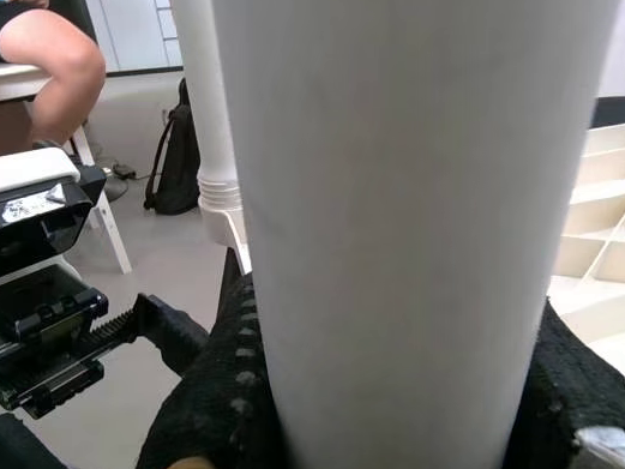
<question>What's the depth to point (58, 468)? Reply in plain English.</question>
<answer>Measured from the camera, point (58, 468) is 0.176 meters away.</answer>
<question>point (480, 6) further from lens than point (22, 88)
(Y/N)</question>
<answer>N</answer>
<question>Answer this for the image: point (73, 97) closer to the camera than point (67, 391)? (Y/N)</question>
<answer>N</answer>
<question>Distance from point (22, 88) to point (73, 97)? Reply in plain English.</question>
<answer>Measured point to point, point (73, 97) and point (22, 88) are 0.094 meters apart.</answer>
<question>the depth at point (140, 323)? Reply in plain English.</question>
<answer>Measured from the camera, point (140, 323) is 0.247 meters away.</answer>
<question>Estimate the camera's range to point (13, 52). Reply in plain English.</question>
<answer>The depth of point (13, 52) is 0.948 meters.</answer>
